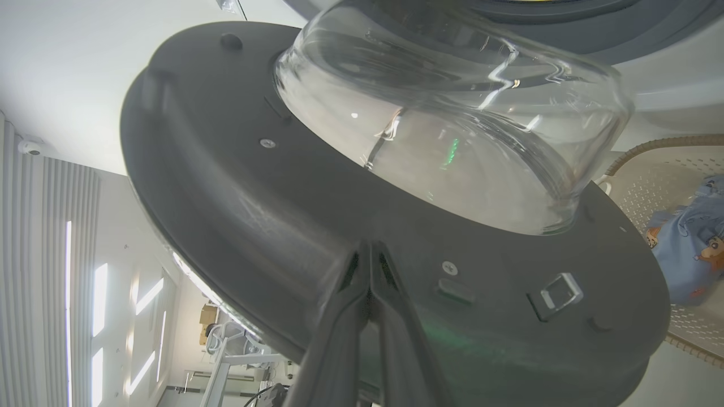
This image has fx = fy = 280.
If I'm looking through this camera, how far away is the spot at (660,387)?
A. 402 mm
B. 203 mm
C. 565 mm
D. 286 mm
A.

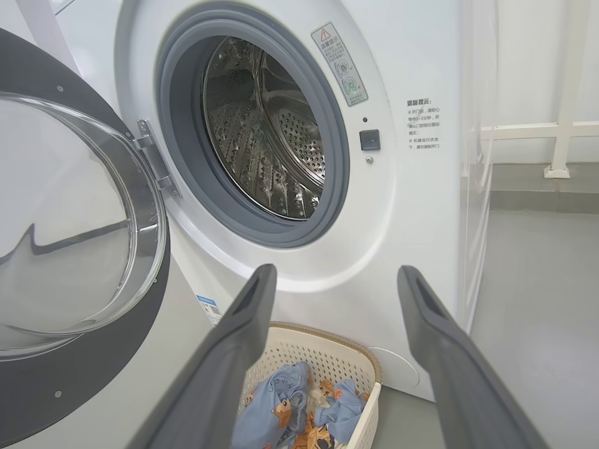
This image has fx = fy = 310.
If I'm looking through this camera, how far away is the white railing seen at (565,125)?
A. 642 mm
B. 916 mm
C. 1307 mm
B.

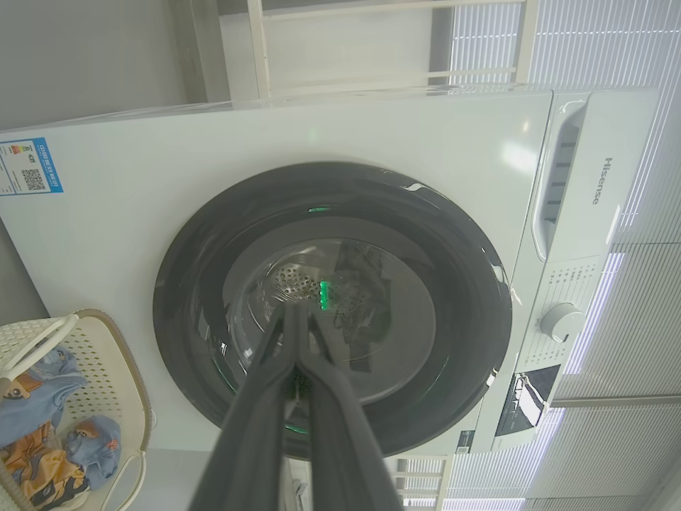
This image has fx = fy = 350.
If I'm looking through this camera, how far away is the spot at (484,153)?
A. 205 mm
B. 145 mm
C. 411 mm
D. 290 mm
C.

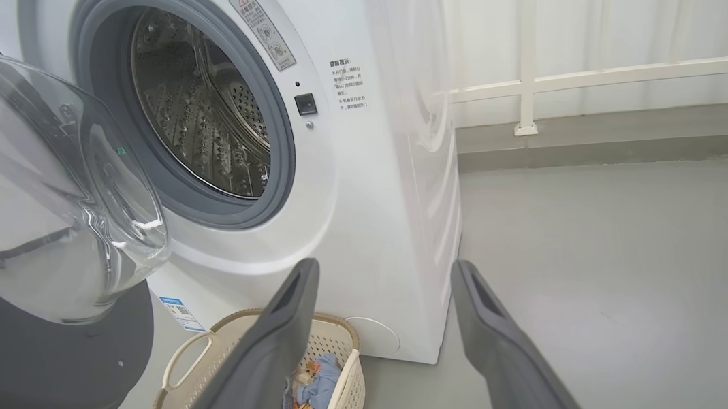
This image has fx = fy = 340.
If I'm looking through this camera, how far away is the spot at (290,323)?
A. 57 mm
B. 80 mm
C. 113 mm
B.

